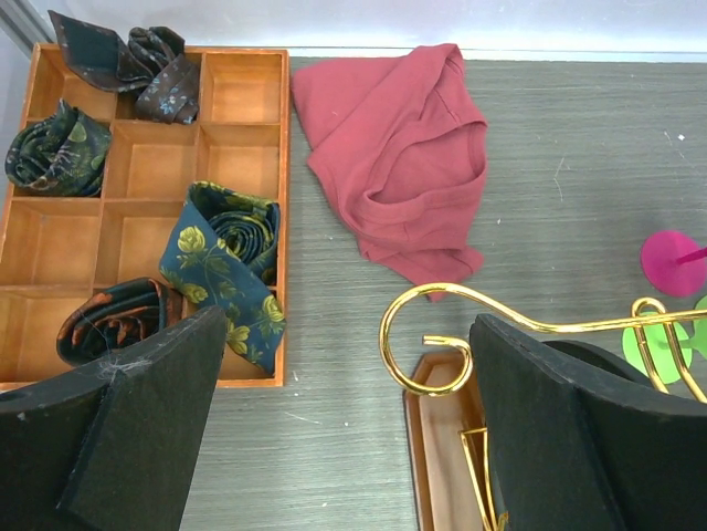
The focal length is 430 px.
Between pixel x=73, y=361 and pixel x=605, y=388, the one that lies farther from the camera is pixel x=73, y=361.
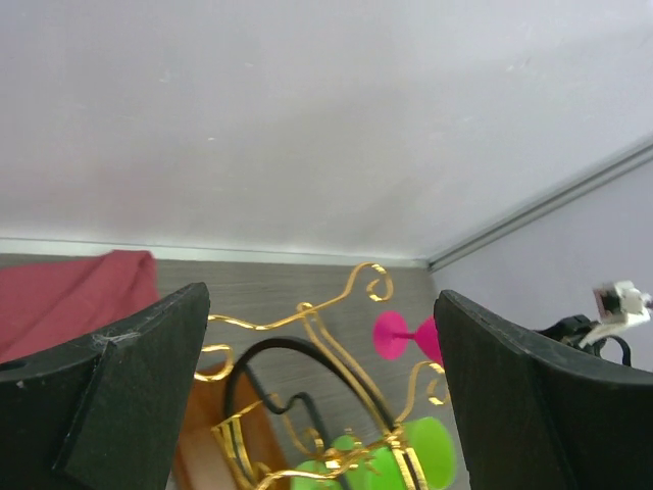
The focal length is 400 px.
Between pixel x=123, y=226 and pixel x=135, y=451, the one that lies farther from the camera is pixel x=123, y=226.
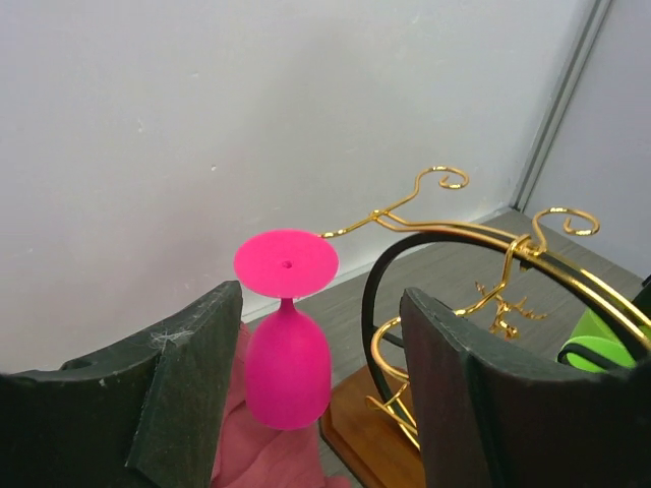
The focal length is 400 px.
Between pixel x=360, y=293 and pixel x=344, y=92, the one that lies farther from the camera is pixel x=360, y=293.
